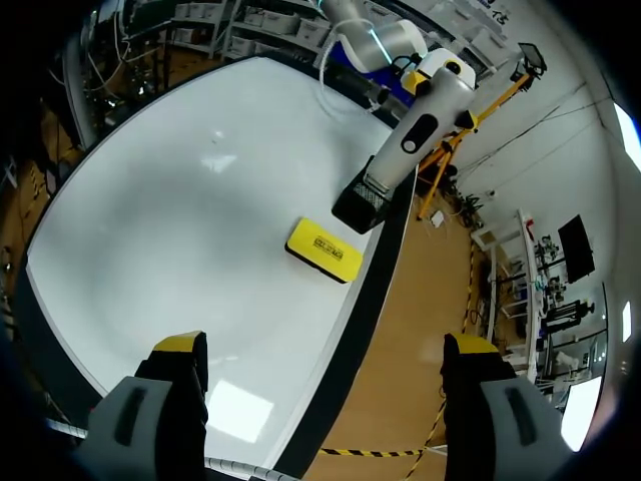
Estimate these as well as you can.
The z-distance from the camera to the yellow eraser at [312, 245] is twenty-nine centimetres.
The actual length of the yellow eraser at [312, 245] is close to eleven centimetres.
